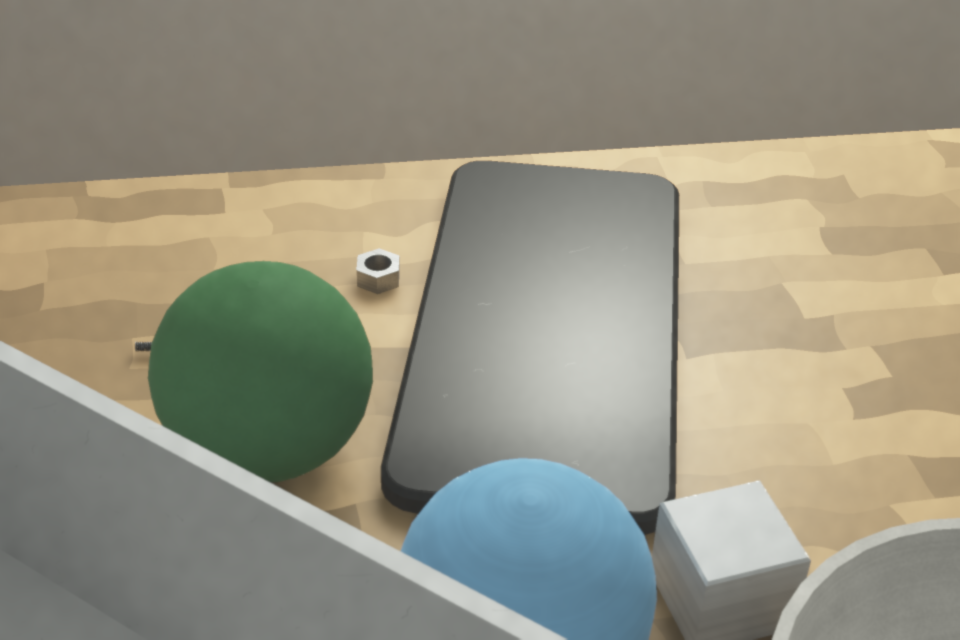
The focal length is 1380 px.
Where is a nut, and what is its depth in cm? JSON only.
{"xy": [378, 271], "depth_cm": 42.1}
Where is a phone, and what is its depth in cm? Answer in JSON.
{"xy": [545, 335], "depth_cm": 39.7}
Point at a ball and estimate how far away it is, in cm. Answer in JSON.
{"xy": [262, 368], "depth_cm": 32.5}
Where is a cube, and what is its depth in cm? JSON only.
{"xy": [727, 563], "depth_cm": 30.9}
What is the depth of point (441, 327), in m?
0.399
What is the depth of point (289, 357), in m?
0.326
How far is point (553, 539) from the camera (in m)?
0.276
